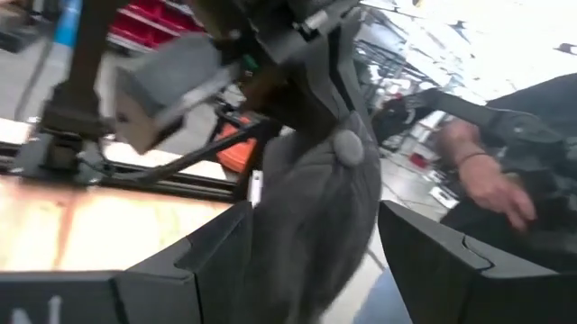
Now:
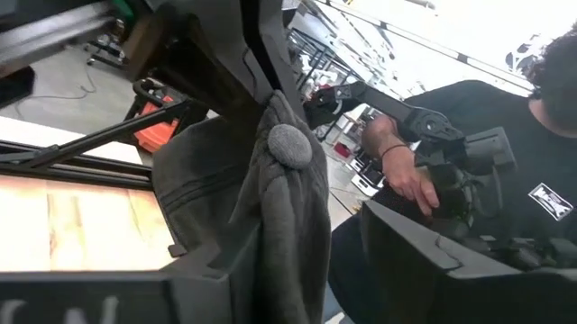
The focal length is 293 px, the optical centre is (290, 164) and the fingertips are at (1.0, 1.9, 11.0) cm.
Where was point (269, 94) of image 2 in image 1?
[346, 115]
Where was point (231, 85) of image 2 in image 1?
[319, 111]
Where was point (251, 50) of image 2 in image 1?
[333, 84]
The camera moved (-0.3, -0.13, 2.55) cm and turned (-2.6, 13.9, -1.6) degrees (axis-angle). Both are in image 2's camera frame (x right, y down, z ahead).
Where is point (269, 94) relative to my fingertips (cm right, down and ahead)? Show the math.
Match in image 1: (346, 115)
Lens distortion: small
Corrected for the turn = (346, 115) rotated by (2.6, -13.9, 1.6) degrees = (276, 103)
Disparity in y = 103 − 94 = 9 px, too small to triangulate
Estimated depth ≈ 12.1 cm
Right of the camera = (x − centre x) × depth ÷ focal length = (269 − 290) × 12.1 ÷ 293 = -0.9 cm
Down from the camera = (y − centre y) × depth ÷ focal length = (94 − 164) × 12.1 ÷ 293 = -2.9 cm
From the fingertips = (right, down, depth) − fingertips = (-0.9, -2.9, 12.1) − (1.0, 1.9, 11.0) = (-1.9, -4.8, 1.1) cm
Would closing now pinch that exact spot? no
